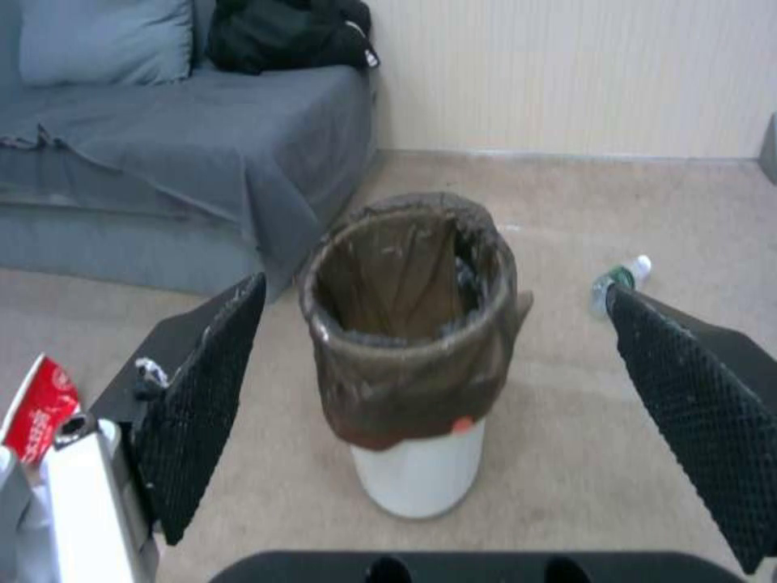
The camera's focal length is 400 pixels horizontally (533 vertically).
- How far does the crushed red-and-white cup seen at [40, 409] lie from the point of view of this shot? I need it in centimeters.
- 68.7 centimeters
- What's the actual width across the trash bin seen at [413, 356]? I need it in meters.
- 0.226 meters
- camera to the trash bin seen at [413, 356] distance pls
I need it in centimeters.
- 39.0 centimeters
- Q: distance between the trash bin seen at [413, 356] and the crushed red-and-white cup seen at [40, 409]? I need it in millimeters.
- 702 millimeters
